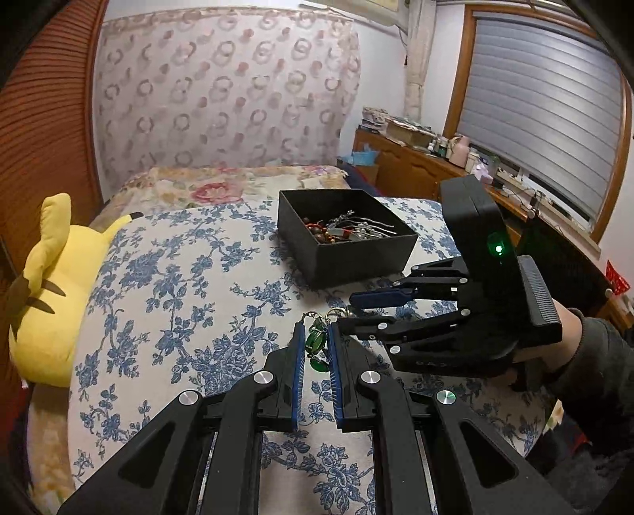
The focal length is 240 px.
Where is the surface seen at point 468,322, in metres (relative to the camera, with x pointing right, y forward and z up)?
(0.100, 0.135, -0.035)

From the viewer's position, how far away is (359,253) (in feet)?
0.780

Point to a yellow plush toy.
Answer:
(52, 293)

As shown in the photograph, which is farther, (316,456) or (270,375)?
(316,456)

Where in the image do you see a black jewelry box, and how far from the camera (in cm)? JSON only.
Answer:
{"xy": [357, 258], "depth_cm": 24.1}

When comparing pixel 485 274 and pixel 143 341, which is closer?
pixel 485 274

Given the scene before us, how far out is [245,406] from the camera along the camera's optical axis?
0.064 metres

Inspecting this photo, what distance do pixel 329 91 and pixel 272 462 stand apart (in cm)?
234.1

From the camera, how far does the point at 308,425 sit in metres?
0.144

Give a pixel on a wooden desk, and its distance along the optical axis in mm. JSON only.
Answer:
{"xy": [416, 163], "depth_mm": 1542}

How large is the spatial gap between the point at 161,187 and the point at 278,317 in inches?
44.94

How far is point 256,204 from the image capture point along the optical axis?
0.380 m

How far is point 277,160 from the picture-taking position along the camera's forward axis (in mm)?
2033

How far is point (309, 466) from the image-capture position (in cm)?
12.0

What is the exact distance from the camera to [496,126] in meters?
1.224

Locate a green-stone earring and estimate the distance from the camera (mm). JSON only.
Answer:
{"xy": [316, 344], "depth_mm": 124}

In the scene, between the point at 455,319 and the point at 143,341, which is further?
the point at 143,341

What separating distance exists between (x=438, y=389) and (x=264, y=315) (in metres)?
0.170

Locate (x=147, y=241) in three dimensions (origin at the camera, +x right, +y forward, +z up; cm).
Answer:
(-22.8, 27.0, 3.8)

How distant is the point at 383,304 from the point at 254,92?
2068 mm

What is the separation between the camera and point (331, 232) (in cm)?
29.4
